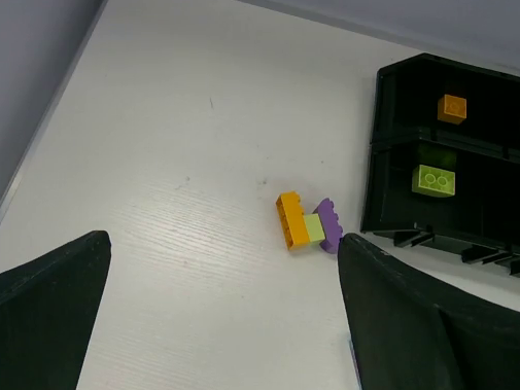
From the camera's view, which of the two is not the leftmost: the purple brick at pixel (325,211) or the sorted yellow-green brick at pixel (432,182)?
the sorted yellow-green brick
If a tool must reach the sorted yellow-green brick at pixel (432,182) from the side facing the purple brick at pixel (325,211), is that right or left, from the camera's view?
left
